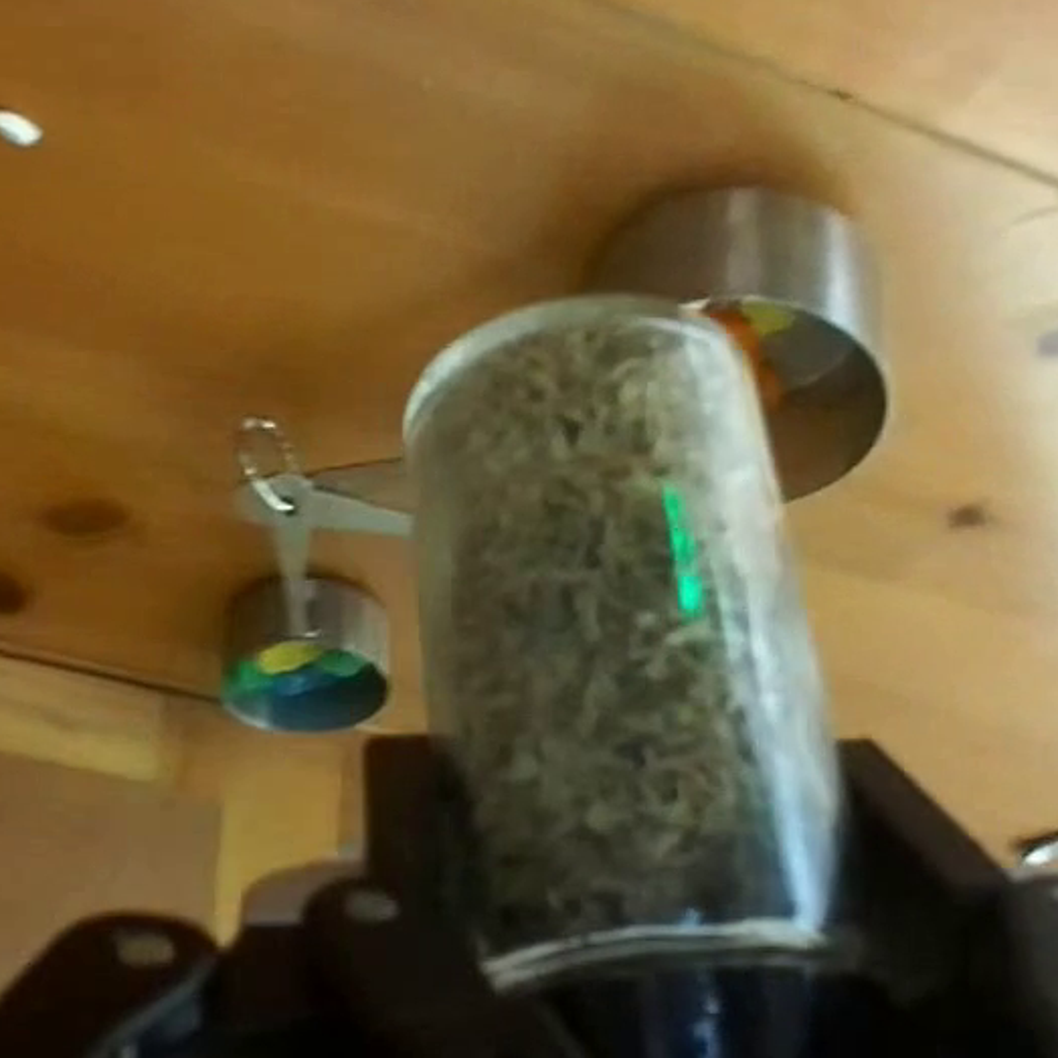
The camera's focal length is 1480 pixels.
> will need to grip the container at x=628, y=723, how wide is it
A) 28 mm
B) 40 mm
B) 40 mm
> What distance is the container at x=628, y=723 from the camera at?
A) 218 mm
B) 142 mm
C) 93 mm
B) 142 mm
